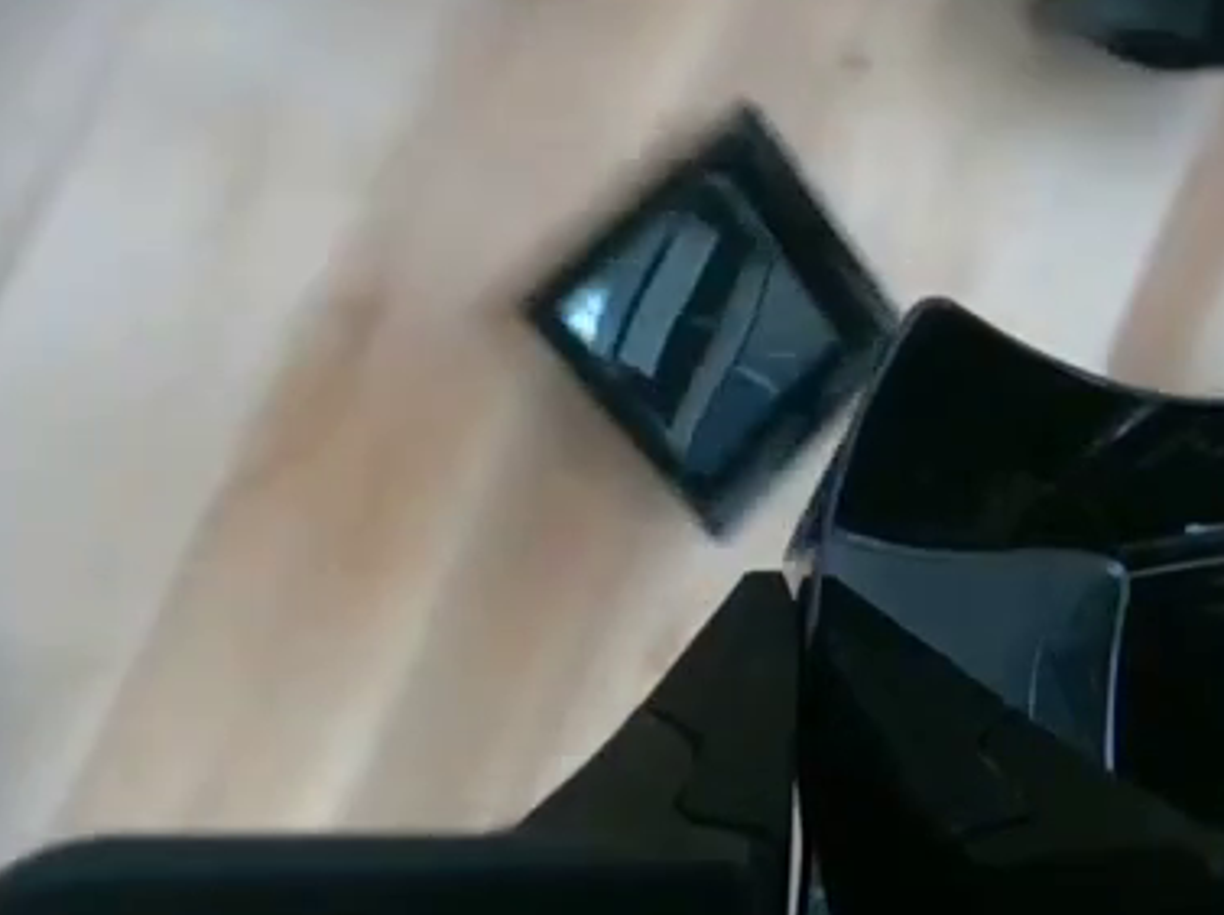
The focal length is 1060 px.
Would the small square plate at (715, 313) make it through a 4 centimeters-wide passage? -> No.
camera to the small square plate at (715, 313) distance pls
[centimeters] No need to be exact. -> 22
